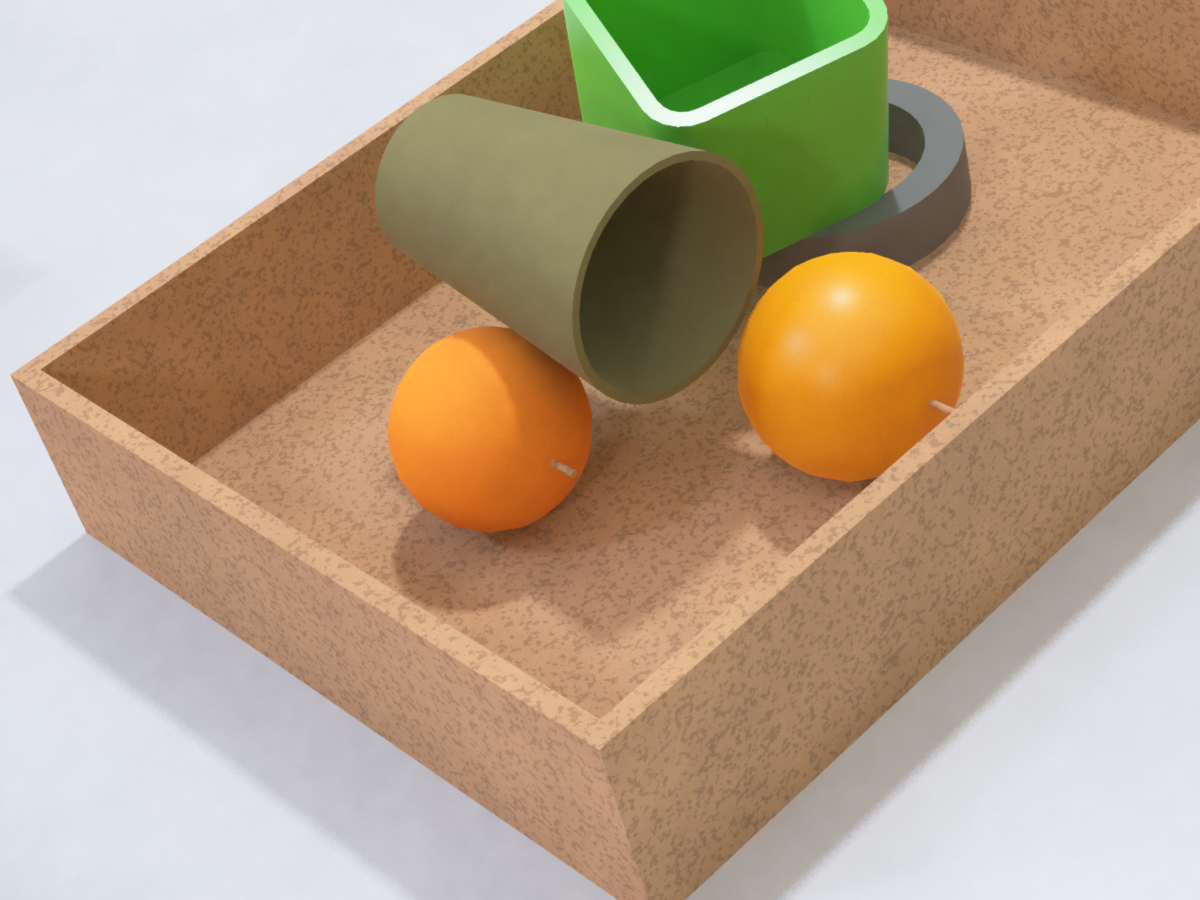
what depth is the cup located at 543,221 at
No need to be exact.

76 centimeters

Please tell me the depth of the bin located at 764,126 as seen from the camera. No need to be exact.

82 centimeters

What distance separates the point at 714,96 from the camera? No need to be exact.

92 centimeters

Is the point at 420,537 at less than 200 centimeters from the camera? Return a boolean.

true

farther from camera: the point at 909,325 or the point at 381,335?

the point at 381,335

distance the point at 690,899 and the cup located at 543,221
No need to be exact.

21 centimeters

